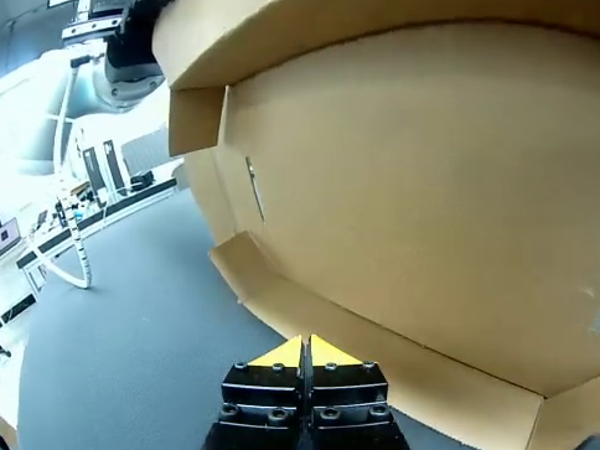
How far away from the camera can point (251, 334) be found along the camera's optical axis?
145 mm

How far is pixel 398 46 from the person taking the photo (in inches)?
2.62

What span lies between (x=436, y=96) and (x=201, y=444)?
162 millimetres

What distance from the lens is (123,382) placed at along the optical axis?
11.2cm

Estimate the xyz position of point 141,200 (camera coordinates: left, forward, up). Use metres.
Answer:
(0.779, 1.121, 0.137)

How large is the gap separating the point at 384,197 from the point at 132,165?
3103 millimetres

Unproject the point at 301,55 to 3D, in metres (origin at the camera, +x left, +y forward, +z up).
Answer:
(0.000, 0.094, 0.073)

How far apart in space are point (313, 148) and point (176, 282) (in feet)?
0.590

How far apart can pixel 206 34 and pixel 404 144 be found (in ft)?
0.269

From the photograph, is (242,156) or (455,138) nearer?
(455,138)

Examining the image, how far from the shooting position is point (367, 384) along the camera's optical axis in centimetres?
7.0

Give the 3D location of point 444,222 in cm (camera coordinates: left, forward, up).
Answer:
(-5.0, 8.1, 0.2)

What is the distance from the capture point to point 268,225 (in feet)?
0.552

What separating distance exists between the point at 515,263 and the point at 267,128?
12.6 centimetres

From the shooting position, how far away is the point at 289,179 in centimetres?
13.4

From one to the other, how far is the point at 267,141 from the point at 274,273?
9.7 cm

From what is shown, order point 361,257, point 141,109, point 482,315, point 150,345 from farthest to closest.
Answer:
point 141,109 → point 150,345 → point 361,257 → point 482,315

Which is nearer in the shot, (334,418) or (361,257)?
(334,418)

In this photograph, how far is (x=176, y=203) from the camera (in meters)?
0.525

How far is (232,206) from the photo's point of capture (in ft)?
0.637

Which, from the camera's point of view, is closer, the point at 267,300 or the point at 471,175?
the point at 471,175

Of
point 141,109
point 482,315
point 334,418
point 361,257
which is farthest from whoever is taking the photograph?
point 141,109

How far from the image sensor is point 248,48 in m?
0.082
